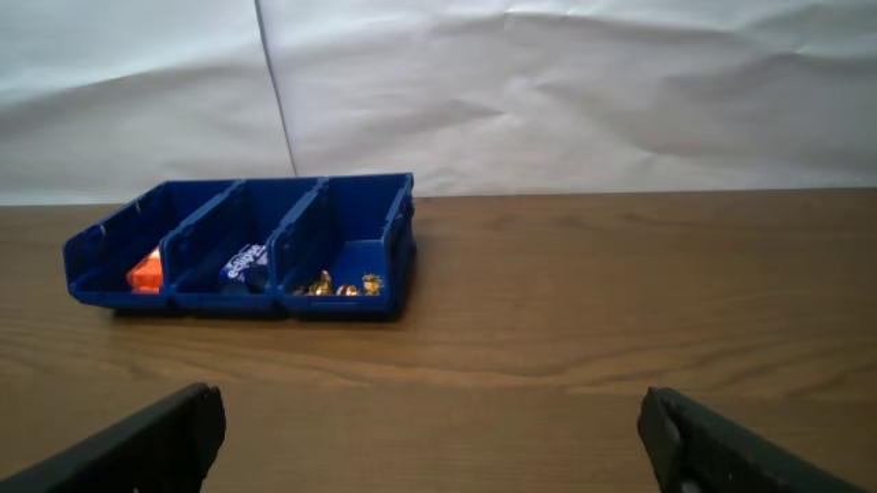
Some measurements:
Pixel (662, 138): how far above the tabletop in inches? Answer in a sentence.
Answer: It's 2.8 inches up.
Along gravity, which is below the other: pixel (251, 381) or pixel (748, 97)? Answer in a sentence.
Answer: It's pixel (251, 381).
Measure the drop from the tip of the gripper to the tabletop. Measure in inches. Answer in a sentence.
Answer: I'd estimate 6.6 inches.
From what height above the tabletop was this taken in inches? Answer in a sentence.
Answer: It's 9.6 inches up.
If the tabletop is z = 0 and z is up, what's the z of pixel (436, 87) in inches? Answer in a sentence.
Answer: Its height is 5.8 inches.
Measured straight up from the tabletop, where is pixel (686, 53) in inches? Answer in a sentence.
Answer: Its height is 6.6 inches.
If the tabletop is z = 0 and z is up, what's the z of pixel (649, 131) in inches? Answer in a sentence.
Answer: It's 3.2 inches up.
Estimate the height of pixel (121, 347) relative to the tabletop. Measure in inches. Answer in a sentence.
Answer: Its height is 0.0 inches.
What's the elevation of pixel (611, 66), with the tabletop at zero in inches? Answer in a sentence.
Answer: It's 6.2 inches up.
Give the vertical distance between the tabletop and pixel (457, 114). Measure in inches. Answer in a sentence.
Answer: It's 4.4 inches up.
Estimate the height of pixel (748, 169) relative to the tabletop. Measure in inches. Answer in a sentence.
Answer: It's 1.0 inches up.
